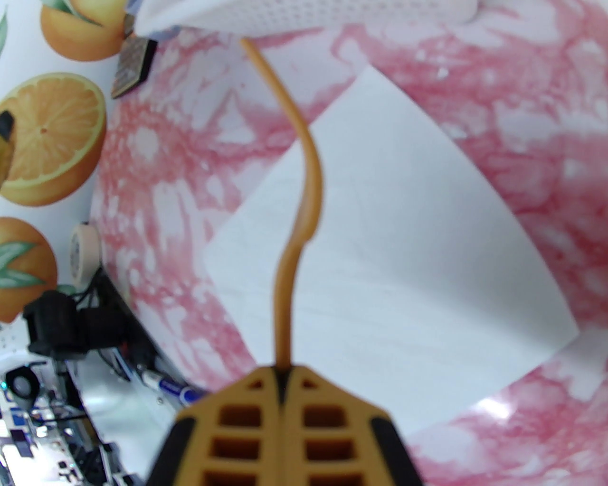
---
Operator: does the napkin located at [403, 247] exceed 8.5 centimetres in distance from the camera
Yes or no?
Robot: Yes
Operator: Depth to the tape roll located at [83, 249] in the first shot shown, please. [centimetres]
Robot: 45.3 centimetres
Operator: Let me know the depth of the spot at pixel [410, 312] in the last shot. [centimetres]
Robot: 15.9 centimetres
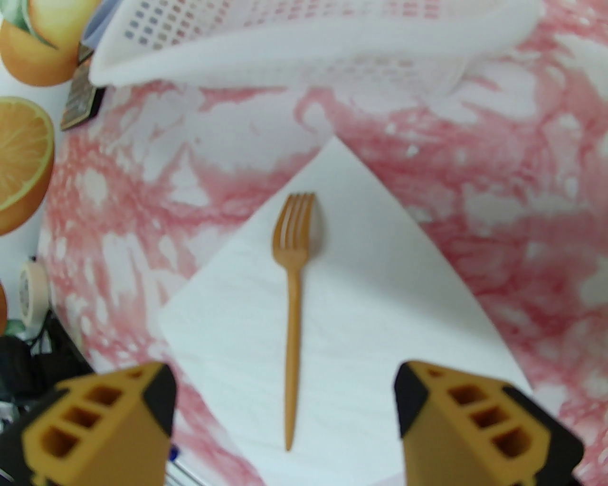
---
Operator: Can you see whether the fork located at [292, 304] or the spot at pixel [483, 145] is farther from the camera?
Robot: The fork located at [292, 304]
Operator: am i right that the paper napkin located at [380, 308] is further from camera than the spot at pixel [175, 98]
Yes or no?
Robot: No
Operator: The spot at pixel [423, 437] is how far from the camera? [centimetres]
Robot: 6.5 centimetres
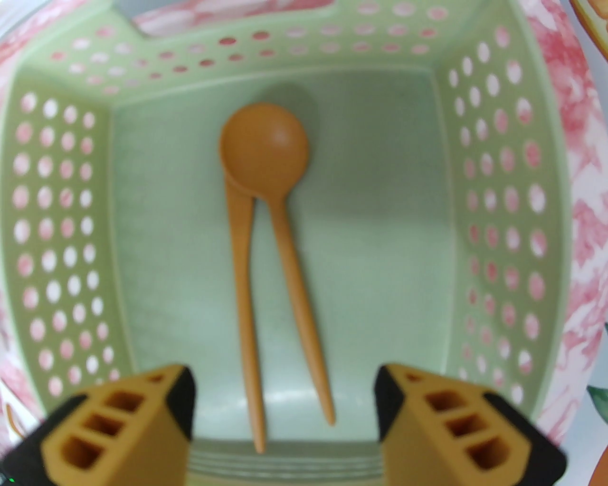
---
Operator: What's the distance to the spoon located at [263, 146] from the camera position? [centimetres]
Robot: 13.8 centimetres
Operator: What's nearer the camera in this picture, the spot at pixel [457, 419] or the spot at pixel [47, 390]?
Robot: The spot at pixel [457, 419]
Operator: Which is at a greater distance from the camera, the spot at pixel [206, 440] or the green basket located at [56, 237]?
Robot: The spot at pixel [206, 440]
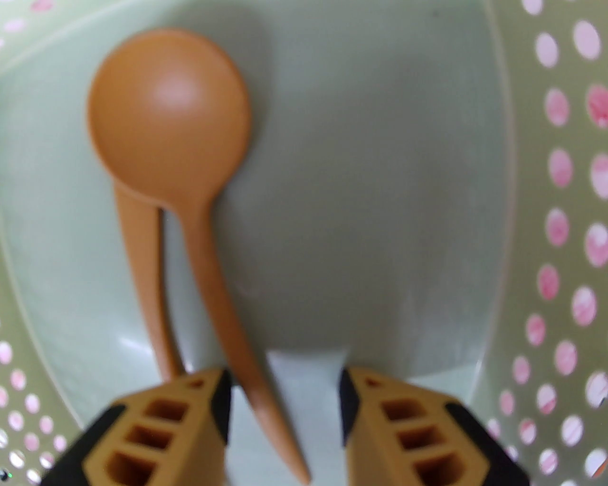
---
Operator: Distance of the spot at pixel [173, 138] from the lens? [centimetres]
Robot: 6.6 centimetres
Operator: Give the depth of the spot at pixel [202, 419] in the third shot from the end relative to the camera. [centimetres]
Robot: 22.1 centimetres
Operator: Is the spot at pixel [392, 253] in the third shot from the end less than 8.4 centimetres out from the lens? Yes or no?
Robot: No
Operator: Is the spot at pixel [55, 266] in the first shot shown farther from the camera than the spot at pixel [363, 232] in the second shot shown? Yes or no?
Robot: Yes
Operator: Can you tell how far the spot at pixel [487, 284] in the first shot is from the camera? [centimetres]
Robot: 13.3 centimetres
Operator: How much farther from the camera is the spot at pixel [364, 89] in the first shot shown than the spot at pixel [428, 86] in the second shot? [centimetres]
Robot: 3.1 centimetres
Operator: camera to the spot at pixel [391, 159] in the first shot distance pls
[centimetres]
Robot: 16.9 centimetres
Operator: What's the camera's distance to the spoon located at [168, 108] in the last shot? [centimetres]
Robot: 6.1 centimetres
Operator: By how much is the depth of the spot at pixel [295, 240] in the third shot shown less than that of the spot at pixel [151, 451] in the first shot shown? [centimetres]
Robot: 21.9 centimetres
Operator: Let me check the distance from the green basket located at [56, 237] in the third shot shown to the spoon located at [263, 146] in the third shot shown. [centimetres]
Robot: 10.8 centimetres
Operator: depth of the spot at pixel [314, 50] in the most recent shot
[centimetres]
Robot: 6.9 centimetres
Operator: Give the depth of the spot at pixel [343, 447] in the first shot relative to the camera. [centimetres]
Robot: 5.7 centimetres
